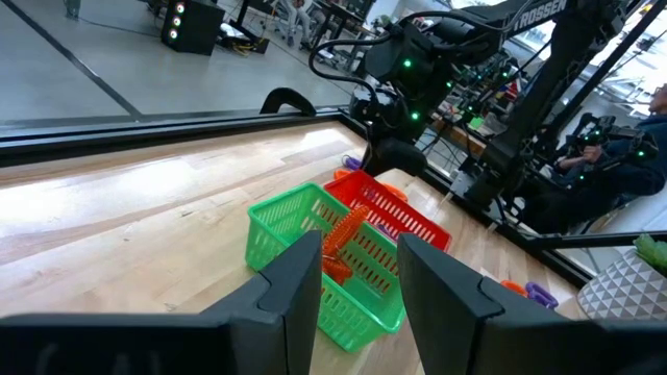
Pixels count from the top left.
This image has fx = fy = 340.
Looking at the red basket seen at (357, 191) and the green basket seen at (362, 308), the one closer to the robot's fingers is the green basket.
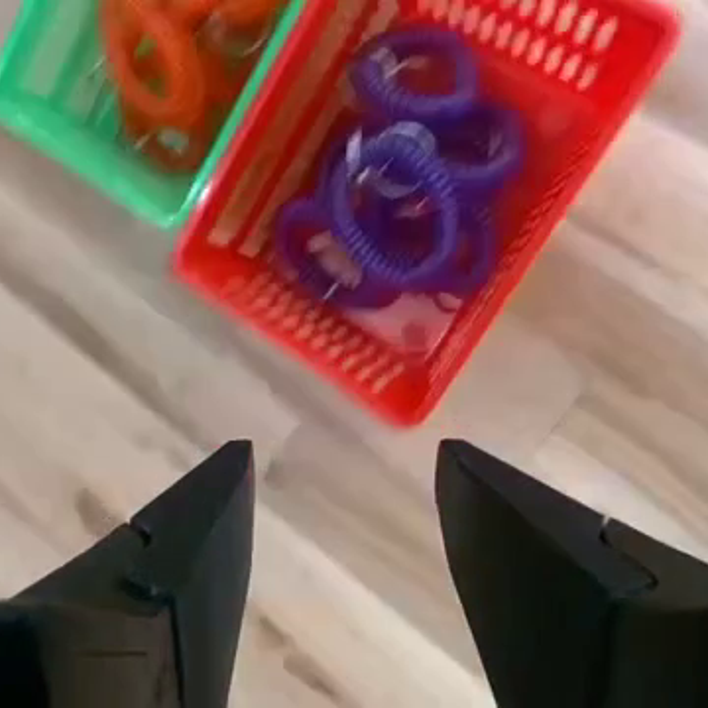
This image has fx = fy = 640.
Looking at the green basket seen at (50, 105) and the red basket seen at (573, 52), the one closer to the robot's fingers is the red basket.
